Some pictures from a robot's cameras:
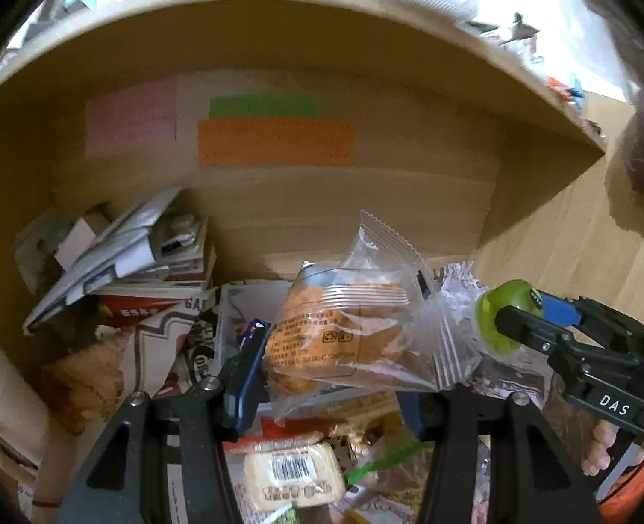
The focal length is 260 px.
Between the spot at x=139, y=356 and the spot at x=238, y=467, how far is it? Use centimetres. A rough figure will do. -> Around 16cm.
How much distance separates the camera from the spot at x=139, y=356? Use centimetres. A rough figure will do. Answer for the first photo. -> Around 22cm.
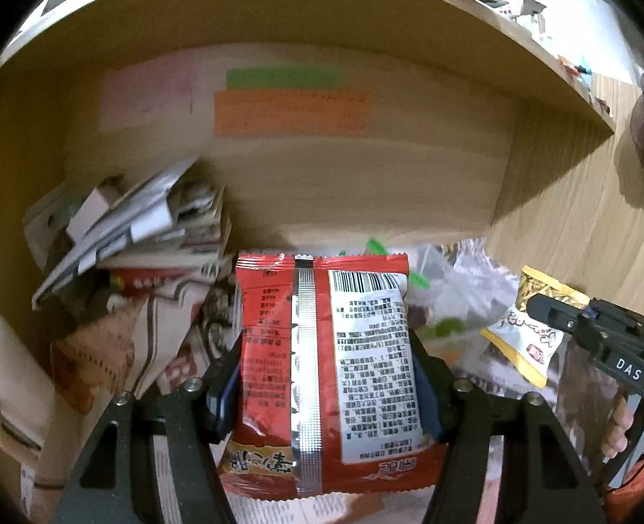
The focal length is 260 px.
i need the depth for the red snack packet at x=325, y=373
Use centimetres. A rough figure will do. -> Around 9cm.
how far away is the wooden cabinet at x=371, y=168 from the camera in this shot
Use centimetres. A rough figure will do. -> Around 37cm.
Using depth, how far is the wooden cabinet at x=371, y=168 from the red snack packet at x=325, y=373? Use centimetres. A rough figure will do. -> Around 34cm.
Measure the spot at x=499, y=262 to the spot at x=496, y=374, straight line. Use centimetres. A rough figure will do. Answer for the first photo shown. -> Around 25cm.
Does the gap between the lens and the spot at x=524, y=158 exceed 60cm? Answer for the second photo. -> No.
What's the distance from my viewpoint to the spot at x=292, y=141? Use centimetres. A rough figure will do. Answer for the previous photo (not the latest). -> Around 31cm.
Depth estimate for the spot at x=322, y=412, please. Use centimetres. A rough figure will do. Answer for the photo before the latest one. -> Around 18cm.
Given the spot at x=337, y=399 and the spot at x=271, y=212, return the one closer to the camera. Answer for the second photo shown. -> The spot at x=337, y=399.
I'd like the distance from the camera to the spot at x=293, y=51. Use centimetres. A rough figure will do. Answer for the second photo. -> Around 25cm.
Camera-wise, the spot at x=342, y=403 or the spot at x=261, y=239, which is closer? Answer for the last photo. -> The spot at x=342, y=403.
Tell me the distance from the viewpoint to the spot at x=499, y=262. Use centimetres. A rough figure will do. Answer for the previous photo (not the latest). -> Around 44cm.
